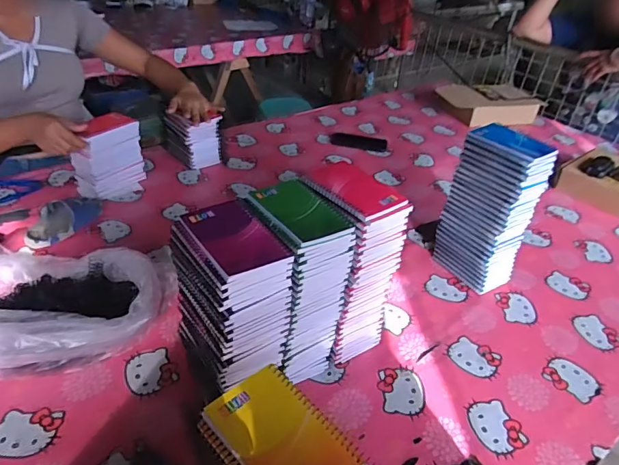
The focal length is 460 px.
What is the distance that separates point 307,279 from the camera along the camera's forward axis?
564 millimetres

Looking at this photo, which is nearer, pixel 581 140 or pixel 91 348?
pixel 91 348

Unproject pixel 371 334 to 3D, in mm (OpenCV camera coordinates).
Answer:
(101, 168, 757)

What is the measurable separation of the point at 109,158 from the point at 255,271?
0.759 m

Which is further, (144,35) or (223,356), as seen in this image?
(144,35)

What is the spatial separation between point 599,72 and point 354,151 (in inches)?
38.31

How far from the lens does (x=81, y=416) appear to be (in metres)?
0.646

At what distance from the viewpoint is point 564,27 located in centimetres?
186.3

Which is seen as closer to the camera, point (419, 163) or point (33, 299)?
point (33, 299)

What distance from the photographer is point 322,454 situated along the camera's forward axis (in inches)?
15.55

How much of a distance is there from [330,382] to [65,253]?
1.981ft

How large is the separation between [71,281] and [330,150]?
0.860m

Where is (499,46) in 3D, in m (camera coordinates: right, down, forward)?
(0.796, -0.776, 1.932)

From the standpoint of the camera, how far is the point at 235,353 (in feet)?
1.775

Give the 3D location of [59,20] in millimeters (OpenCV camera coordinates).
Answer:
(-631, -534, 1166)

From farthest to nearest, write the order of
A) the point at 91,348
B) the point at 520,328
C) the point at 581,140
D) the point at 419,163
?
the point at 581,140 > the point at 419,163 > the point at 520,328 > the point at 91,348

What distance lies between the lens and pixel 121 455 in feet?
1.966

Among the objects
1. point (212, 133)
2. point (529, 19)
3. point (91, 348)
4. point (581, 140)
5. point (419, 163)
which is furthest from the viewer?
point (529, 19)

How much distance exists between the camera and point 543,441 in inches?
26.29

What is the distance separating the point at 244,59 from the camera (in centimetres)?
265.2

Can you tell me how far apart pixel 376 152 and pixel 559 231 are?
0.552m

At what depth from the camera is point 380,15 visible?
203.0cm

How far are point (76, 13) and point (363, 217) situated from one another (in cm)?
107.4
